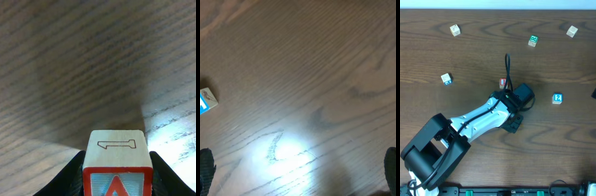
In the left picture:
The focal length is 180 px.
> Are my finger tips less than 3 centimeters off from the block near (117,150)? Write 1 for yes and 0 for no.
1
